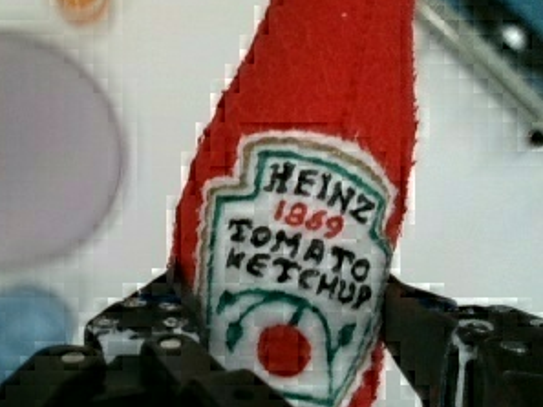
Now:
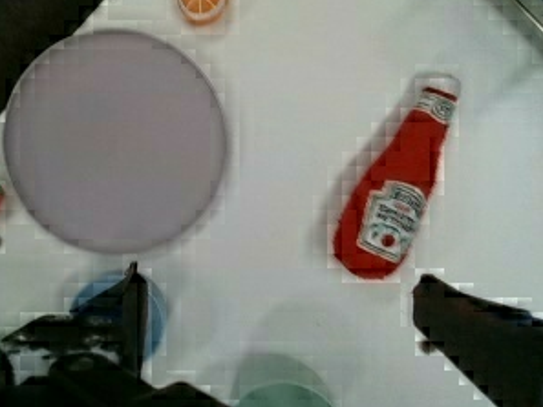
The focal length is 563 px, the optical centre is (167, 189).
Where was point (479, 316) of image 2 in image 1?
on the gripper
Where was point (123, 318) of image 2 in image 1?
on the gripper
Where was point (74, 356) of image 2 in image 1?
on the gripper
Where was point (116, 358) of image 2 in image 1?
on the gripper
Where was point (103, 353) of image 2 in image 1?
on the gripper
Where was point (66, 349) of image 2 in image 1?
on the gripper
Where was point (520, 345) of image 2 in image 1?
on the gripper
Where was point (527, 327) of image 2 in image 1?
on the gripper
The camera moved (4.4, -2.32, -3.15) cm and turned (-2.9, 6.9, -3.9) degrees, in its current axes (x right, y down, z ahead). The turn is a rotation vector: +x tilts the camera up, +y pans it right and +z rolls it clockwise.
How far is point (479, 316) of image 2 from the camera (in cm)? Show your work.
Match in image 1: it moves with the camera, so can't triangulate
Depth: about 13.7 cm
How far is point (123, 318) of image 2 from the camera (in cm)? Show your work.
Match in image 1: it moves with the camera, so can't triangulate
Depth: about 12.4 cm
